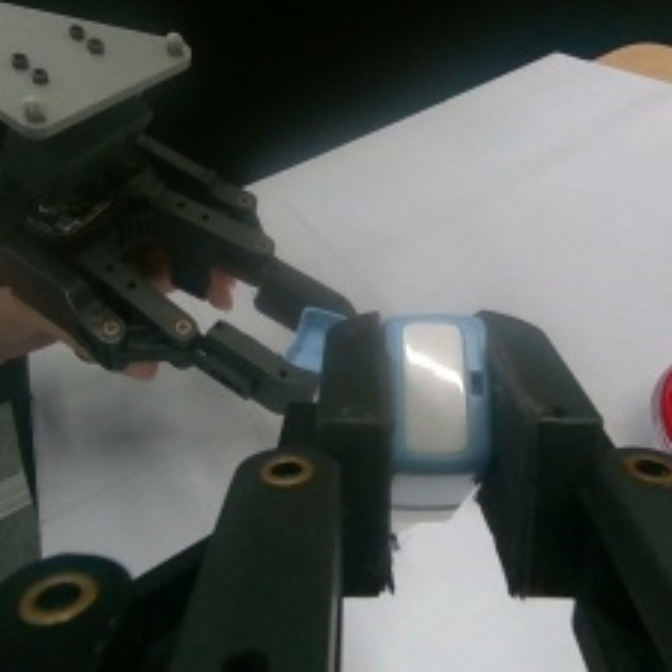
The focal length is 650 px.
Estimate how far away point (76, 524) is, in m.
0.292
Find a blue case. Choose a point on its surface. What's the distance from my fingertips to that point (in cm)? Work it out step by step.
Where the fingertips would meet: at (423, 368), depth ≈ 11.2 cm
Blue case: at (431, 392), depth ≈ 8.9 cm
Ahead = object depth - fingertip depth = 8.9 - 11.2 = -2.3 cm
Right of the fingertips ≈ -0.1 cm
Down from the fingertips ≈ 0.2 cm
Straight-line distance = sqrt(ahead^2 + right^2 + down^2) = sqrt((-2.3)^2 + (-0.1)^2 + 0.2^2) = 2.3 cm
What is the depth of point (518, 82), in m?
0.552
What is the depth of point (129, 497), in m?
0.298
